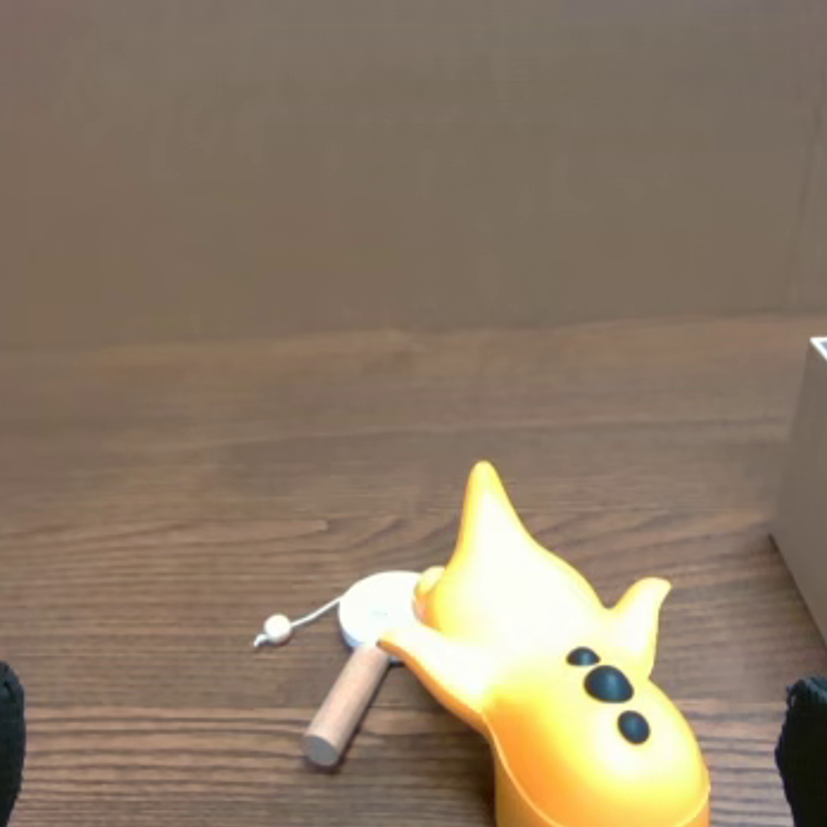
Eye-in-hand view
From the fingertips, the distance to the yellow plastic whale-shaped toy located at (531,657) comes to 157 mm.
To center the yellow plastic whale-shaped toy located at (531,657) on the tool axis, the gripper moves 39 mm right and 98 mm down.
